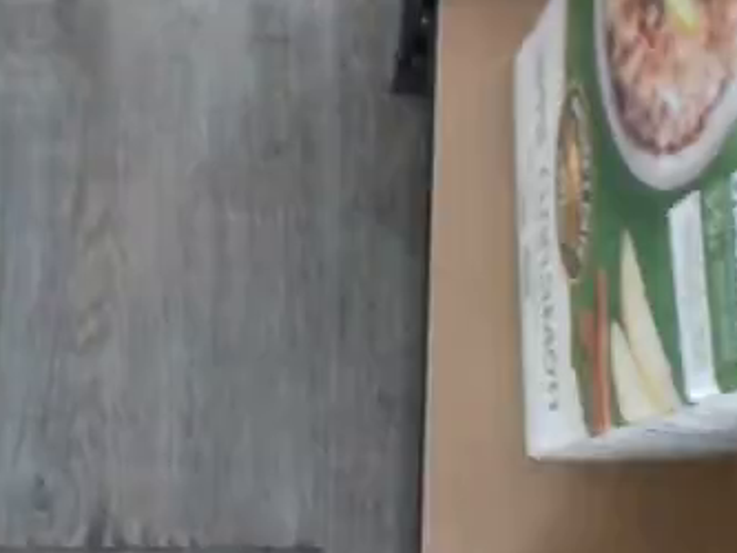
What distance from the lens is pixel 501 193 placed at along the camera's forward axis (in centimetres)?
41.6

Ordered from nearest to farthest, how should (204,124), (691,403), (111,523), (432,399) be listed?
1. (691,403)
2. (432,399)
3. (111,523)
4. (204,124)

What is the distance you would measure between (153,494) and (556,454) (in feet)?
0.52

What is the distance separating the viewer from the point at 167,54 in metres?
0.50

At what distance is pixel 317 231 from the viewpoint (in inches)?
19.35

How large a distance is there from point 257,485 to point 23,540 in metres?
0.08

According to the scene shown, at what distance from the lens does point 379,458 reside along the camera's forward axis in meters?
0.47

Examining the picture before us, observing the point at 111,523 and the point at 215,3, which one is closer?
the point at 111,523

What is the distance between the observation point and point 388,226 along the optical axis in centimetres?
49.4

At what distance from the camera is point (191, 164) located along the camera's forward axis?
49.5 cm

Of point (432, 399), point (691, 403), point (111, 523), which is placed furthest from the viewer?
point (111, 523)

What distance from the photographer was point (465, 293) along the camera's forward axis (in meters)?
0.41

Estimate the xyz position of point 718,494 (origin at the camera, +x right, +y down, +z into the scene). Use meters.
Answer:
(0.105, 0.065, 0.398)

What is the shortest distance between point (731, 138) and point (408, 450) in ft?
0.88

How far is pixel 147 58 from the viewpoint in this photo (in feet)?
1.65

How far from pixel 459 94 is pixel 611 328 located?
147mm

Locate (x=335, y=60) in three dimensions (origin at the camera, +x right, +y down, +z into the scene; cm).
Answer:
(-1.3, -8.1, 50.7)

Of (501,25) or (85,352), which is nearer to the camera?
(501,25)

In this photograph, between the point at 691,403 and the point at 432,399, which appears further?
the point at 432,399

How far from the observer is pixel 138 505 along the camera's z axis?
1.528 ft

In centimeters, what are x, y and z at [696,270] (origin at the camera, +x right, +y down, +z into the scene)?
(5.9, -0.1, 24.3)

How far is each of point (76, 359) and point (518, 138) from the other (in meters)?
0.18

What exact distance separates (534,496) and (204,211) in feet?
0.56
